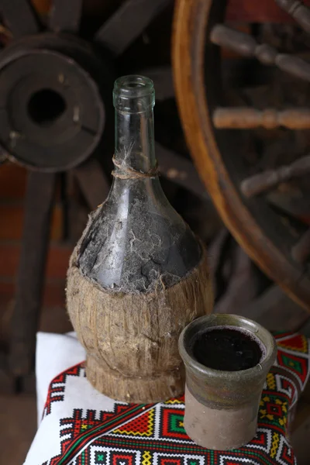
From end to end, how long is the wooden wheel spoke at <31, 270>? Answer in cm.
28.0 centimetres, roughly.
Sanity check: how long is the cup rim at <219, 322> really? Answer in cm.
Approximately 8.8 centimetres.
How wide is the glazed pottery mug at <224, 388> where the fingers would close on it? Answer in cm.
It measures about 6.9 centimetres.
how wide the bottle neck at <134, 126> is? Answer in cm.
Looks like 3.4 centimetres.
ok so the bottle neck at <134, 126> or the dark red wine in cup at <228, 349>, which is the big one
I'd go with the bottle neck.
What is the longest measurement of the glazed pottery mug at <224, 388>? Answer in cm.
About 12.1 centimetres, I think.
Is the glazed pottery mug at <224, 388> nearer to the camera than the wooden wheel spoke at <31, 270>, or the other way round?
Should be the glazed pottery mug.
